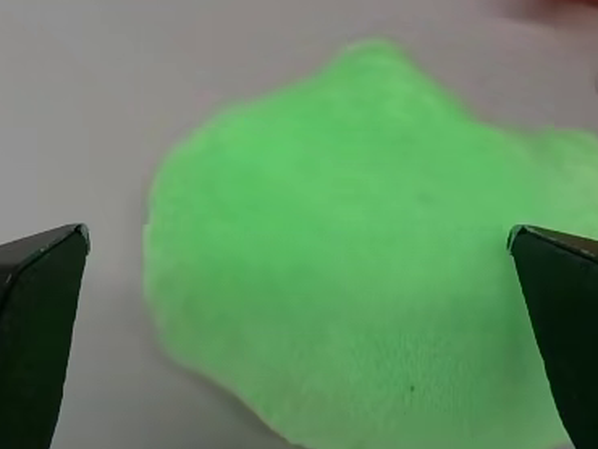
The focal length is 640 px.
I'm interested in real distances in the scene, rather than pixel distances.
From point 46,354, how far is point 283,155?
60mm

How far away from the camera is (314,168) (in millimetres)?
118

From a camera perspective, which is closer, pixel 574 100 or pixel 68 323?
pixel 68 323

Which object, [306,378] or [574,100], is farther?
[574,100]

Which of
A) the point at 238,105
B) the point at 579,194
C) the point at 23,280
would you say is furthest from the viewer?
the point at 238,105

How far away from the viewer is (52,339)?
81 mm

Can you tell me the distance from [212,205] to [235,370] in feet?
0.11

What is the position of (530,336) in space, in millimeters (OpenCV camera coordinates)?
(39, 19, 111)

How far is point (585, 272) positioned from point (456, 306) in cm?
2.7

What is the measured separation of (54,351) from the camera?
8.1cm

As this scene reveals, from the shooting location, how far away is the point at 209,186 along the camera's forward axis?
0.416 ft

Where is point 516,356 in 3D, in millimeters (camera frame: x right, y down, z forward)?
(36, 22, 111)

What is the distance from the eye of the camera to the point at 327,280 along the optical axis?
112mm

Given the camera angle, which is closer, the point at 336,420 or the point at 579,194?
the point at 336,420

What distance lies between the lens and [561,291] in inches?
3.68

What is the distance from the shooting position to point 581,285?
88mm

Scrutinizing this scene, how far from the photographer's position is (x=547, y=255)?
9.9 cm

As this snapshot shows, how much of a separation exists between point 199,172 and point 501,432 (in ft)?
0.24

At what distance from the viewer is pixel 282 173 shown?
0.390 feet

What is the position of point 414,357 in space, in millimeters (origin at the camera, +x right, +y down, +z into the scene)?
(19, 22, 109)

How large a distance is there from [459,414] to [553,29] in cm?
14.1

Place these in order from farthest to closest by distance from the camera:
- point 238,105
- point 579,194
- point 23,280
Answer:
1. point 238,105
2. point 579,194
3. point 23,280
